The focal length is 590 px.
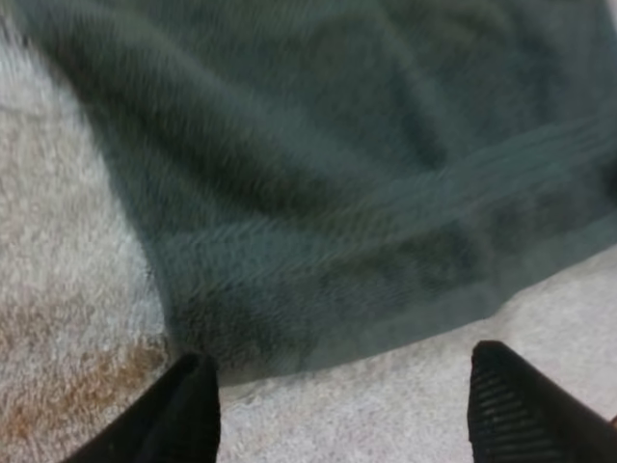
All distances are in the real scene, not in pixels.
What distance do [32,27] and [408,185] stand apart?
155mm

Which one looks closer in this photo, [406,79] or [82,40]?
[82,40]

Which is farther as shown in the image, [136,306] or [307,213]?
[307,213]

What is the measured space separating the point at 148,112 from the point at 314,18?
8.2 centimetres

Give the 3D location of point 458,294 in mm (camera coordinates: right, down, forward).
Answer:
(62, 24, 264)

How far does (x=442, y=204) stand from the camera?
264 mm

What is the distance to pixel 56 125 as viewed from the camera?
0.660ft

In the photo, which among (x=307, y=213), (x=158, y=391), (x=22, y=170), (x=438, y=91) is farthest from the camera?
(x=438, y=91)

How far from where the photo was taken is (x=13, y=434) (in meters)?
0.187

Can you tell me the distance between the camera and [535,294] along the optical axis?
284 millimetres

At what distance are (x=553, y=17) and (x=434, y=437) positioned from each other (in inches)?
8.46

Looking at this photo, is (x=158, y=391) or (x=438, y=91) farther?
(x=438, y=91)

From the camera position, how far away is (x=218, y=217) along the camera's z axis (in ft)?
0.724

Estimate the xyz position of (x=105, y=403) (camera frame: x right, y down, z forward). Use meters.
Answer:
(-0.073, 0.055, 0.200)

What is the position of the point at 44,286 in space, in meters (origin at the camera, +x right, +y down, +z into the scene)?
(-0.091, 0.015, 0.195)

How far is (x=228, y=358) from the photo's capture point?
0.715 ft

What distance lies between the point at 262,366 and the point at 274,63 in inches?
4.67

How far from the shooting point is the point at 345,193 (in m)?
0.243

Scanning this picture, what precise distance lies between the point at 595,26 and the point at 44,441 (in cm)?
31.9

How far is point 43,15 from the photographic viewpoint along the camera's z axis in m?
0.203

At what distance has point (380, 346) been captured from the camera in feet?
0.807

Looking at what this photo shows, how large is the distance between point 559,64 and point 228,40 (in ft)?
0.564

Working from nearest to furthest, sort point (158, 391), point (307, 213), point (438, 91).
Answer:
point (158, 391) → point (307, 213) → point (438, 91)
